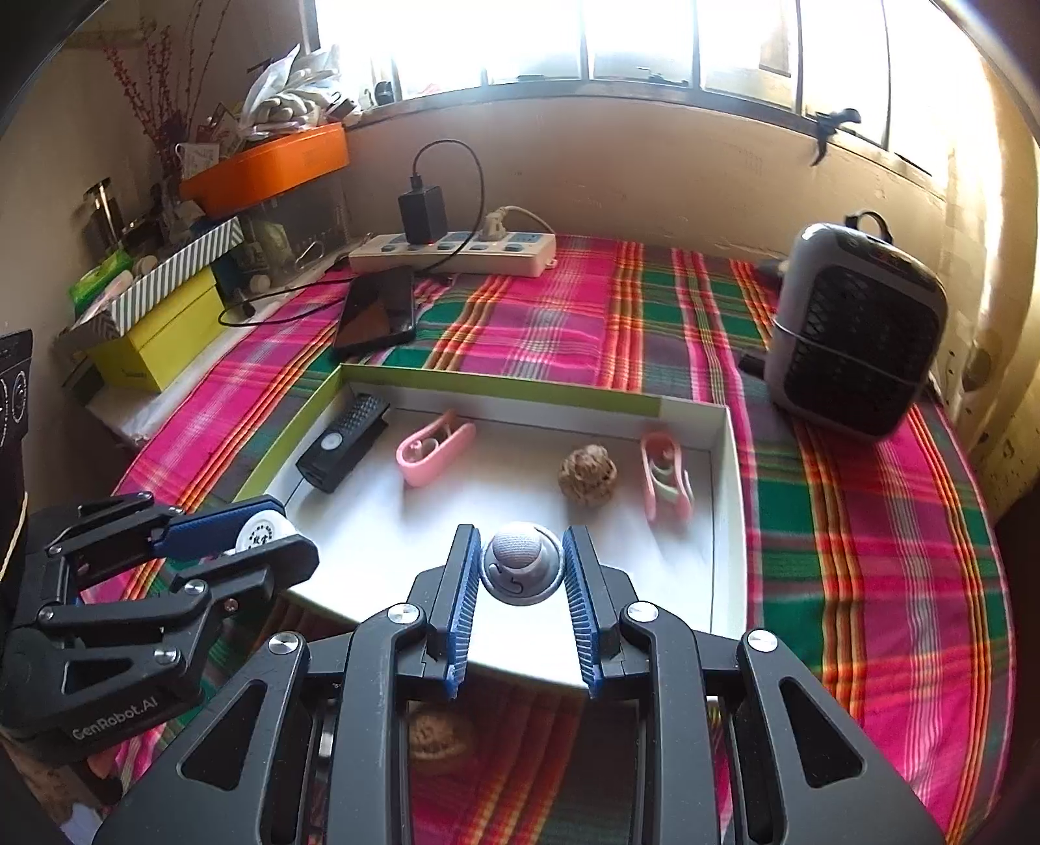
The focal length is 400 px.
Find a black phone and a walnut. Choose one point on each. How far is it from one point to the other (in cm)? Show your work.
Black phone: at (377, 318), depth ~ 33.7 cm
Walnut: at (586, 473), depth ~ 18.3 cm
Gap across the image ~ 20.2 cm
Depth gap = 33.7 - 18.3 = 15.4 cm
Straight-line distance = sqrt(gap across the image**2 + depth gap**2) = sqrt(20.2**2 + 15.4**2) = 25.4 cm
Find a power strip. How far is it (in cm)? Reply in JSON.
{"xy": [521, 253], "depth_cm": 38.0}
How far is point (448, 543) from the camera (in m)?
0.192
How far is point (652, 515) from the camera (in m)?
0.183
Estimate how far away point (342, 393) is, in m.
0.253
